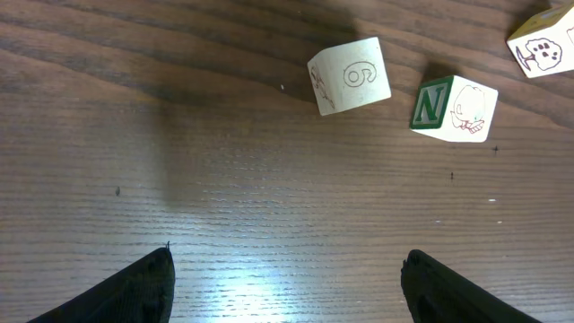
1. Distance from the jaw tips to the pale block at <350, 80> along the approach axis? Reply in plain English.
In the gripper's forward direction, the gap from the tips to the pale block at <350, 80> measures 2.8in.
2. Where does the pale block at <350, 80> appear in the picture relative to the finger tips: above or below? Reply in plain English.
The pale block at <350, 80> appears above the finger tips in the picture.
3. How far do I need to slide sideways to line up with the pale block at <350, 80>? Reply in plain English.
Centering the tool tip on the pale block at <350, 80> calls for a sideways translation of 1.2in right.
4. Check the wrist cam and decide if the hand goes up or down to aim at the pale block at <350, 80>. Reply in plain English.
To face the pale block at <350, 80> head-on, the arm should shift in its camera frame up.
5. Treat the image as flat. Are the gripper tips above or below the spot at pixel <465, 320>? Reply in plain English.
The gripper tips appear above the spot at pixel <465, 320> in the image.
